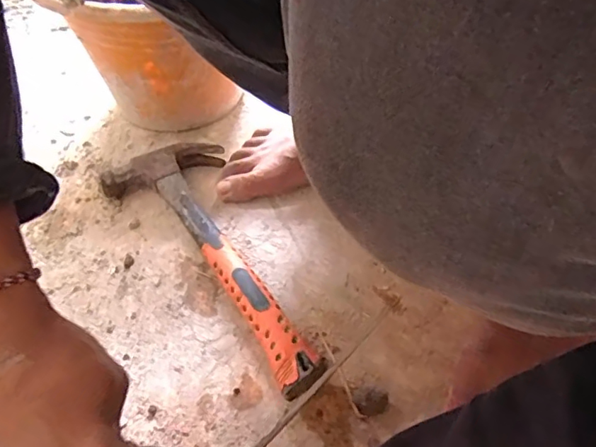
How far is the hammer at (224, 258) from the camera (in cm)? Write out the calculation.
Edge pixels: (134, 156), (325, 372)
Physical span across the line of sight ≈ 26.9 cm
Span in the image = √((325 − 134)² + (372 − 156)²) = 288 px
Focal length ≈ 530 px
Distance from the camera = focal length × physical span / span in the image = 530 × 26.9 / 288 = 49.5 cm
